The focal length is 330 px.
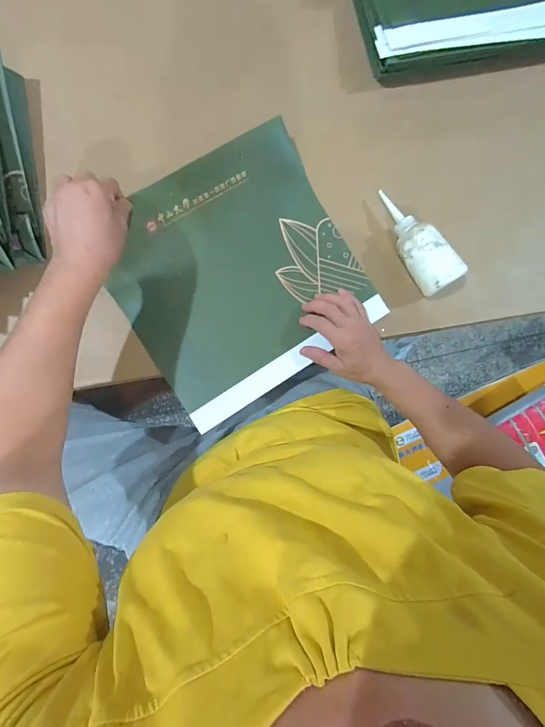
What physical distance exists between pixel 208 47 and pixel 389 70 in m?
0.269

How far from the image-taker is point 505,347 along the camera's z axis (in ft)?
4.031

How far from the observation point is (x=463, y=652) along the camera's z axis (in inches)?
6.44

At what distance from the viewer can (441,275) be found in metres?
0.443

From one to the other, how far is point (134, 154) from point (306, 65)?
288 mm

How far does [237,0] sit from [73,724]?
2.552 ft

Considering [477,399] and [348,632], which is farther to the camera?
[477,399]

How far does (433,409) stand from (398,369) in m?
0.063

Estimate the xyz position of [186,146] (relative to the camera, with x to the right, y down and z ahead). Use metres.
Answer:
(-0.128, -0.325, 0.498)

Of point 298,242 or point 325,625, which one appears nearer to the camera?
point 325,625

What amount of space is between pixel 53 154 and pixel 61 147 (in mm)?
15

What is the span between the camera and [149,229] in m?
0.436

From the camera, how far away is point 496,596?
18.0 centimetres

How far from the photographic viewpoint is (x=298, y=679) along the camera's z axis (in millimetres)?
164

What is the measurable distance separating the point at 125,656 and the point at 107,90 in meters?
0.660

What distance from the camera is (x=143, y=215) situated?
42.7 cm

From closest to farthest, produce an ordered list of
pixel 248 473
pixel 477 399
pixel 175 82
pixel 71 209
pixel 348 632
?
pixel 348 632, pixel 248 473, pixel 71 209, pixel 175 82, pixel 477 399

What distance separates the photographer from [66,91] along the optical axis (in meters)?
0.472

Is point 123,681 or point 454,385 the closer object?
point 123,681

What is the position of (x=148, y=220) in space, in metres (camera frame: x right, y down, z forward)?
(-0.160, -0.186, 0.432)

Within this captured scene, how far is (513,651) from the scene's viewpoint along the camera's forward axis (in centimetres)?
16.1

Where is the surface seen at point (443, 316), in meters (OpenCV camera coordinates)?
(0.263, -0.072, 0.511)

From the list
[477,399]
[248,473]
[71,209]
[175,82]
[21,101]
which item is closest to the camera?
[248,473]
